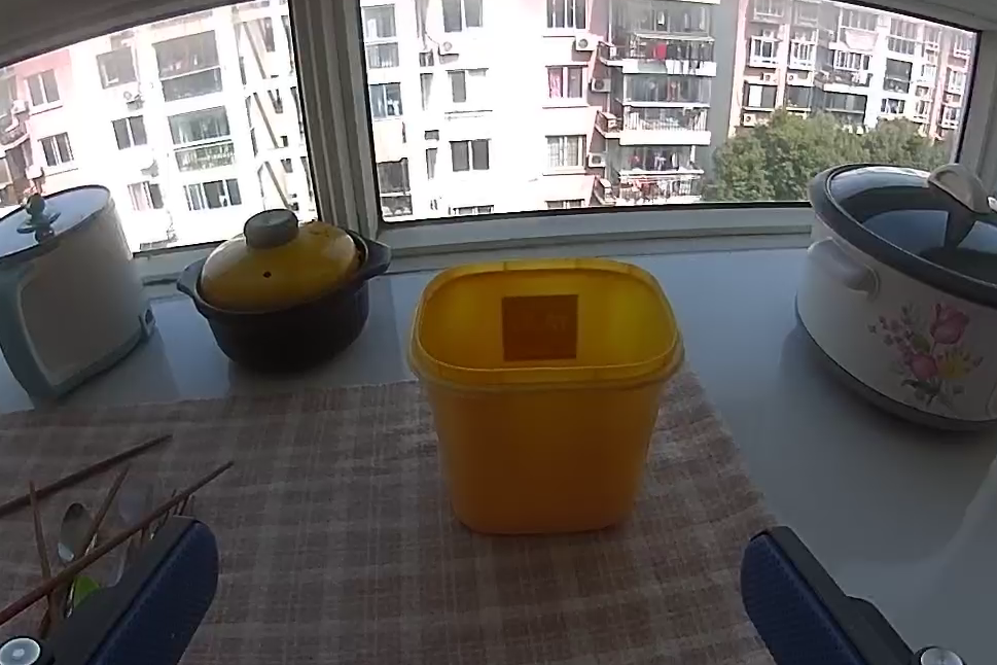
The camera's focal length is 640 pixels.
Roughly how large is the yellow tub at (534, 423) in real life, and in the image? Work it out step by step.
True size ≈ 16.9 cm
Edges: (543, 261), (550, 531)
Size in pixels = sqrt((550 - 543)^2 + (531 - 261)^2) = 270 px
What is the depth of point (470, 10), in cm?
59.6
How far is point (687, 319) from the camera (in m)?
0.59
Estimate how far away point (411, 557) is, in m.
0.38
